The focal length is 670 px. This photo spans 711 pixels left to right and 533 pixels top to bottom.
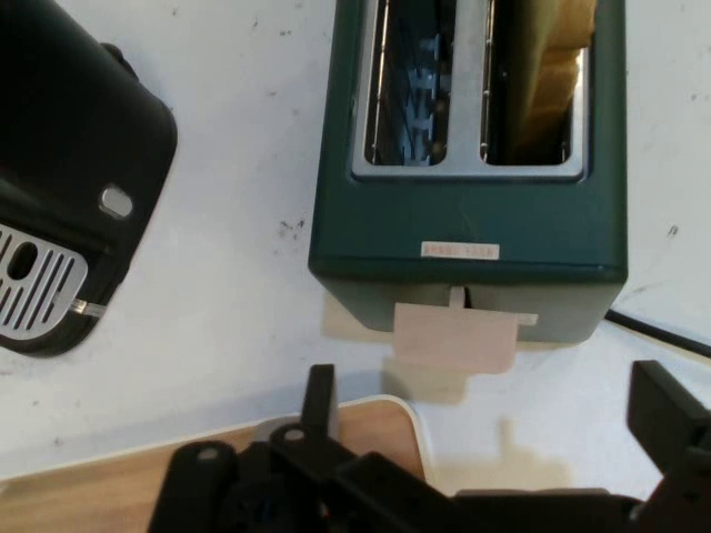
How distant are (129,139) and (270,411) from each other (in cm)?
19.6

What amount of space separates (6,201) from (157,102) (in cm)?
12.7

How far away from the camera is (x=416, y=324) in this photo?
29.5 cm

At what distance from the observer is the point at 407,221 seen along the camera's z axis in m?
0.273

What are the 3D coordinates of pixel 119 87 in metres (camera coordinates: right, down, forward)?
(-0.145, -0.110, 0.416)

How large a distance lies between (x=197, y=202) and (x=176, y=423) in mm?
152

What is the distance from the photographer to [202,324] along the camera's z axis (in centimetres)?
45.0

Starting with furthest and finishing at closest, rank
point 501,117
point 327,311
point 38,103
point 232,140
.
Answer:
point 232,140 → point 327,311 → point 38,103 → point 501,117

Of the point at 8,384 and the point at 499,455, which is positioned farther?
the point at 8,384

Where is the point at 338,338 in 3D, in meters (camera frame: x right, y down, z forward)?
(-0.011, 0.046, 0.428)

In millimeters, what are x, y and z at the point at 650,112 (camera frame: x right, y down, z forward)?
(182, -95, 421)

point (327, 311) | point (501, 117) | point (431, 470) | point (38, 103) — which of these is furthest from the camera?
point (327, 311)

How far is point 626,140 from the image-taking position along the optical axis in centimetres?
26.8

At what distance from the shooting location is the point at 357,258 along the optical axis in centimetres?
27.4

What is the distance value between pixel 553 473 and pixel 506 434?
0.107 feet

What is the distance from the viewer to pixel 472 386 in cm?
40.3

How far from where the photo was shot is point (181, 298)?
18.04 inches

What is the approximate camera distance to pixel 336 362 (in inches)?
16.71

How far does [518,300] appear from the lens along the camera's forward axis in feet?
0.951

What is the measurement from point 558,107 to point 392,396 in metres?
0.198

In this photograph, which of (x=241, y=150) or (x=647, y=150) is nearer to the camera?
(x=647, y=150)

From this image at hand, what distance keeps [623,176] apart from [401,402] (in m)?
0.192

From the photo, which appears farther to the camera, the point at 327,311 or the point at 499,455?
the point at 327,311
